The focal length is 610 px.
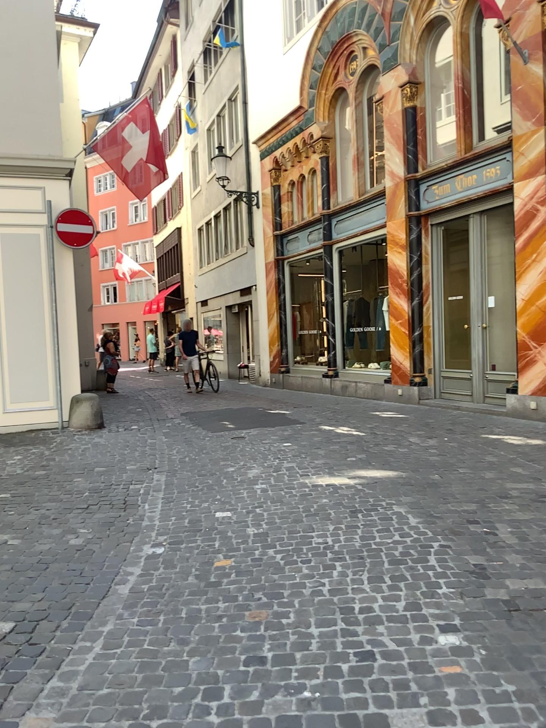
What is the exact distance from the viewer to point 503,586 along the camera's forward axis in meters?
2.95

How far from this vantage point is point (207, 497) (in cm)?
471

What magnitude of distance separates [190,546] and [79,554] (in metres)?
0.66

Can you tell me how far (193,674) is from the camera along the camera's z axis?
7.68 feet

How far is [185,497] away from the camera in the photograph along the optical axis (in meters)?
4.73

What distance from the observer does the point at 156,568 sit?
3.40 metres

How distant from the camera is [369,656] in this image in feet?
7.82

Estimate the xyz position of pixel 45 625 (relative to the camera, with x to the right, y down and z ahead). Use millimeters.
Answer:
(-1065, 1229, 2820)

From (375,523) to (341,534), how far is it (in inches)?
11.5

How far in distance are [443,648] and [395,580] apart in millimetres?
648

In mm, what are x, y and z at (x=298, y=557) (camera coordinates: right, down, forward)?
(139, 1111, 3439)

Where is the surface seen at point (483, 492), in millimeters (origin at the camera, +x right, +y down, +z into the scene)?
(1551, 964, 4484)

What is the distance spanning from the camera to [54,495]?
4.93m

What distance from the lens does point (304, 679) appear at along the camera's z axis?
2.25 metres

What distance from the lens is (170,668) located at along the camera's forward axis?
240cm
